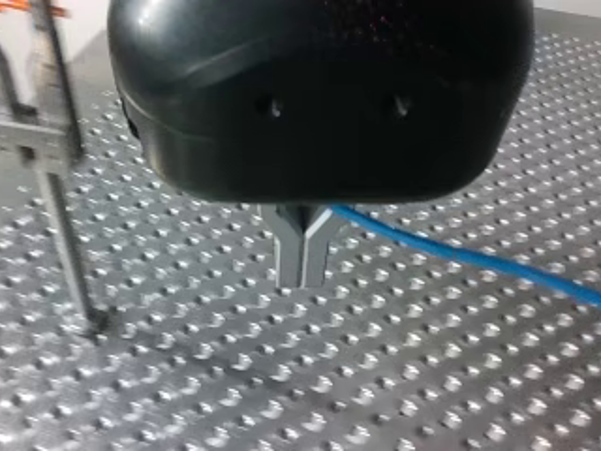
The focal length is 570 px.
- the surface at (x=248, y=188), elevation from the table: 7 in
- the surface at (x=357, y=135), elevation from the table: 8 in
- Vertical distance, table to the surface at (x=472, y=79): 8 in
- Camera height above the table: 10 in
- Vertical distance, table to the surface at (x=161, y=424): 0 in
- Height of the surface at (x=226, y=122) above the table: 8 in
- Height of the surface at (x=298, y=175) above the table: 7 in
